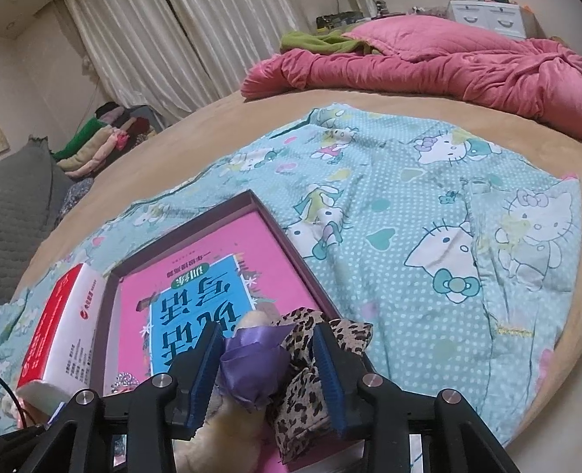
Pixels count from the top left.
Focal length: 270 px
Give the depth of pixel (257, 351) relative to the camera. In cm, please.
11.9
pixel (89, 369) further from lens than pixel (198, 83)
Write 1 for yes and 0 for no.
0
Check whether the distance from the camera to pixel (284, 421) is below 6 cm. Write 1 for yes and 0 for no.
0
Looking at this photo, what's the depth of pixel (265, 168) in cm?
44.6
